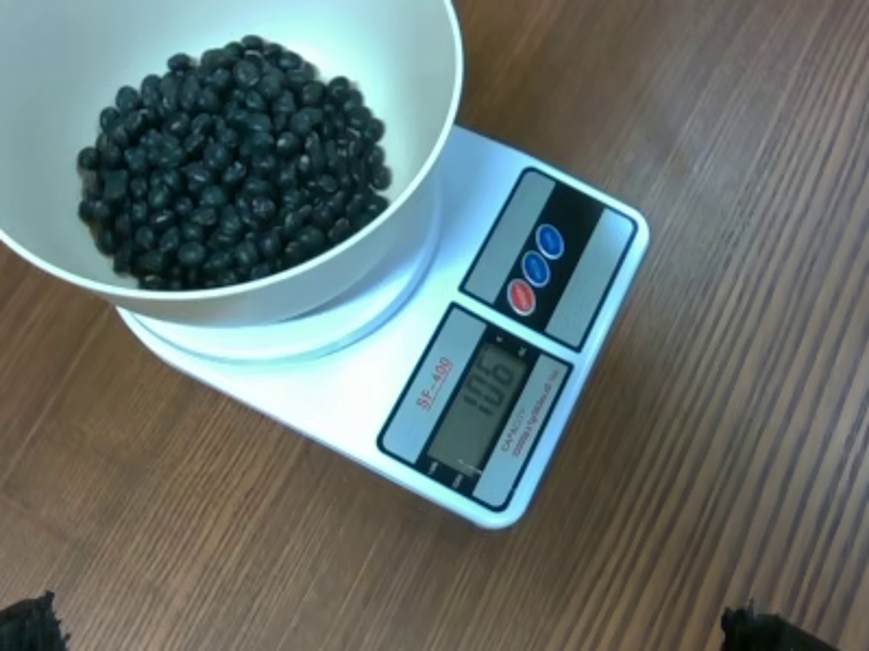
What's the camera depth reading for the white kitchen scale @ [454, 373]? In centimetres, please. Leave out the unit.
28.0
